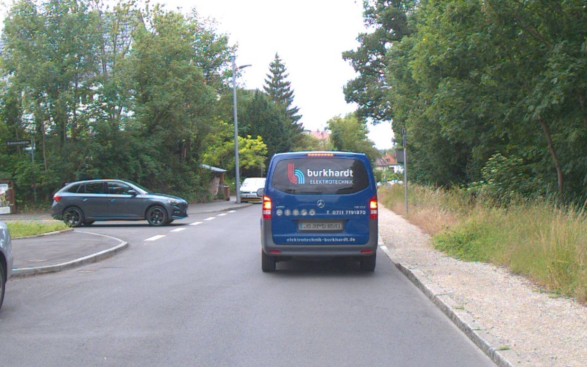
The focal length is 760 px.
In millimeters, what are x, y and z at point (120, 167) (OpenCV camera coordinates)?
(-7980, -707, 35325)

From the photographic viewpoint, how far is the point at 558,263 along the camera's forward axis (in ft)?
31.8

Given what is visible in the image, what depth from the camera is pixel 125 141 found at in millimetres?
35223

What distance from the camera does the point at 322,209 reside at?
1162 cm

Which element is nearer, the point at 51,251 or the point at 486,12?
the point at 51,251

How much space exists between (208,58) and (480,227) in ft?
102

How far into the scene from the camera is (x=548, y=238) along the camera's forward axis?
1172 centimetres

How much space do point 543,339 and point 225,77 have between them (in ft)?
121

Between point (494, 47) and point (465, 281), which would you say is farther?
point (494, 47)

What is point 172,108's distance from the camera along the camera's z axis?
36267 mm

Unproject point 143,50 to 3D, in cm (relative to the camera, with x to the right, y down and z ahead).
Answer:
(-750, -636, 3828)

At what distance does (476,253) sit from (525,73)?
7164 mm

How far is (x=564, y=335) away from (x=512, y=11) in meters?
12.9

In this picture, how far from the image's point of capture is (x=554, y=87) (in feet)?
60.7

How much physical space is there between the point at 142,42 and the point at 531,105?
25.4 meters

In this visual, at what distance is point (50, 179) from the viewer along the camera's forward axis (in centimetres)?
3283

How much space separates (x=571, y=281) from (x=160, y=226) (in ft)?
54.3

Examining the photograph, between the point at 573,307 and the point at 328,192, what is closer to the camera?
the point at 573,307

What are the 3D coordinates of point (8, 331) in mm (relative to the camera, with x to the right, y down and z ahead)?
(-2832, 1403, 7662)

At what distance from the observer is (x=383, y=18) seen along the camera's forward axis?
5112cm

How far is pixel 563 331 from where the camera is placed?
696cm

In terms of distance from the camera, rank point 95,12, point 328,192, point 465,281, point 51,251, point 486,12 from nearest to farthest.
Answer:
1. point 465,281
2. point 328,192
3. point 51,251
4. point 486,12
5. point 95,12

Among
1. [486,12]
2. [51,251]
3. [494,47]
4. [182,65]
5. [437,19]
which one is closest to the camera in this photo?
[51,251]
